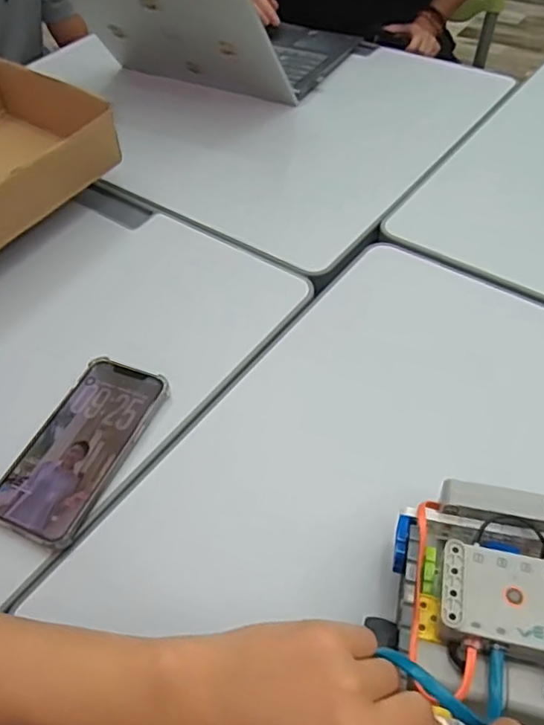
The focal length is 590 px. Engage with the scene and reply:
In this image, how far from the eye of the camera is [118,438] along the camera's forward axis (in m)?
0.48

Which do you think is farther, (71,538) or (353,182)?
(353,182)

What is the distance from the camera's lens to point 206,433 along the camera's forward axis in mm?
493

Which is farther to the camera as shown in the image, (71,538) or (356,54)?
(356,54)

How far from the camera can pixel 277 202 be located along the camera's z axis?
0.77m

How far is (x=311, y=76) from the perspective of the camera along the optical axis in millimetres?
832

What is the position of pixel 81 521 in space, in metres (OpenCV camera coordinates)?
(-0.143, 0.120, 0.443)

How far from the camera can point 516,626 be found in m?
0.32

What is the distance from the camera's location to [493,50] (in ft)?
7.26

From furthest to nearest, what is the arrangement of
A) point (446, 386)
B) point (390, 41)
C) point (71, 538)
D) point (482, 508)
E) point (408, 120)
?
point (390, 41) > point (408, 120) > point (446, 386) > point (71, 538) > point (482, 508)

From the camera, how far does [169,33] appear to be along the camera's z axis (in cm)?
79.0

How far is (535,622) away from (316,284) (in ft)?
1.19

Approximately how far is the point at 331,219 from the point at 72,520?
0.50 m

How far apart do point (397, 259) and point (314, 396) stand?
0.563 feet

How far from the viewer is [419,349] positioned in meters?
0.56

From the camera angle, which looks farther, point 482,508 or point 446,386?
point 446,386

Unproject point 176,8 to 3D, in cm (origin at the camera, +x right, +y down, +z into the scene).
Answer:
(-12.0, -44.6, 74.1)

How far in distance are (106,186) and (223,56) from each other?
0.834 feet

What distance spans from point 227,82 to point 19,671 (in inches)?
30.95

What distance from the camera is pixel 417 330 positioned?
57.0 cm

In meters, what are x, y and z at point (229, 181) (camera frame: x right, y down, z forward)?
(-0.055, -0.233, 0.762)

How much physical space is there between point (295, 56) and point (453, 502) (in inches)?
30.31

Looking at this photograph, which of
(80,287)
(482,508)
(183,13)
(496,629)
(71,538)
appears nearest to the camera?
(496,629)
